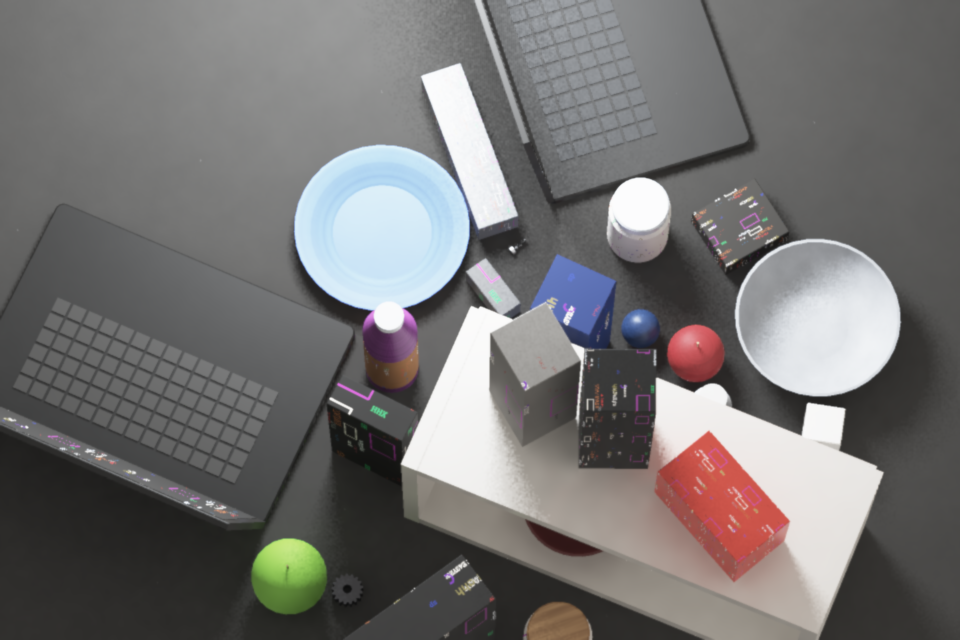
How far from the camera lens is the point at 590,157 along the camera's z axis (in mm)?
4510

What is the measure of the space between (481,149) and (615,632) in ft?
1.805

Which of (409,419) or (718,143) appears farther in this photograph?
(718,143)

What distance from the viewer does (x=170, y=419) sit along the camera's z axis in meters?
4.417

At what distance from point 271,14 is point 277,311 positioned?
0.351 metres

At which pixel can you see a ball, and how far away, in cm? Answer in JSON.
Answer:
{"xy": [640, 328], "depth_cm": 442.0}

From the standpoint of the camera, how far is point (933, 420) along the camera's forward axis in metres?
4.432

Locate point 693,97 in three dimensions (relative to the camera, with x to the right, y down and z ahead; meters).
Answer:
(0.235, -0.245, 4.532)

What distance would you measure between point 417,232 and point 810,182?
434 mm

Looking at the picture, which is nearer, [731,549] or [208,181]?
[731,549]

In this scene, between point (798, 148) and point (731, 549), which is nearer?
point (731, 549)

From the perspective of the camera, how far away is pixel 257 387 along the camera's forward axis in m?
4.428

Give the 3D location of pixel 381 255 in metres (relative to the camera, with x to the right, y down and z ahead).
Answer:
(-0.107, -0.070, 4.483)

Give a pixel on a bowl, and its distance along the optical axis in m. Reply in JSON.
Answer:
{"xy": [817, 317], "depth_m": 4.463}

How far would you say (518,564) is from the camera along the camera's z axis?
438.2cm

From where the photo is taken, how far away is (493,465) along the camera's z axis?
4.201 m

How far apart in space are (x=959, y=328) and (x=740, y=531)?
49.0 centimetres

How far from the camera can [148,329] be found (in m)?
4.448

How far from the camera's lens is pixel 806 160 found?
4.523 meters
